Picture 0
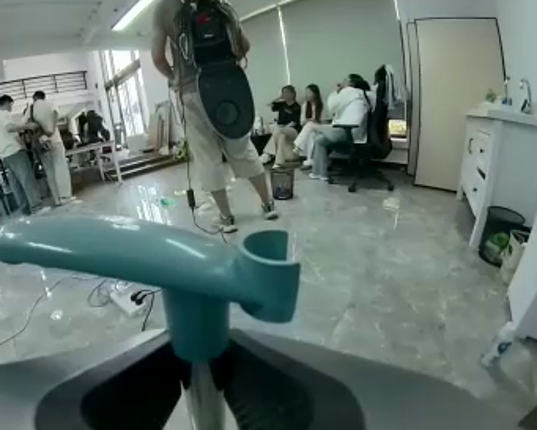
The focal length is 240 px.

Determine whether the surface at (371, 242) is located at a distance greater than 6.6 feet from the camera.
no
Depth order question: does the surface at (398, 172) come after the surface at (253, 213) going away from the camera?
yes
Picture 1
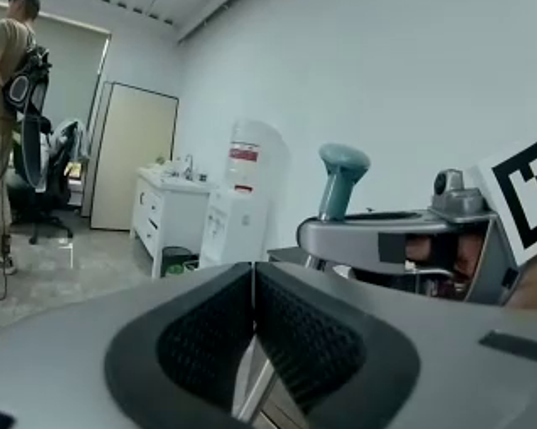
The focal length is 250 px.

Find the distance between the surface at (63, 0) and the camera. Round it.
6 feet
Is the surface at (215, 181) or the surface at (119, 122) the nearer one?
the surface at (215, 181)
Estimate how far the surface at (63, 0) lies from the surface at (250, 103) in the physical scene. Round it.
10 feet
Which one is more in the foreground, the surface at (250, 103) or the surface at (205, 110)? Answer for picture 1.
the surface at (250, 103)
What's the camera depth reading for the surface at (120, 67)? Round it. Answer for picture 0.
14 feet
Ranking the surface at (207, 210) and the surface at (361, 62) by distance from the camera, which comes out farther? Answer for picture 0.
the surface at (361, 62)
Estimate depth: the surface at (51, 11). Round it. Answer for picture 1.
6 feet
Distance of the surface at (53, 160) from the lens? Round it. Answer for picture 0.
7 feet
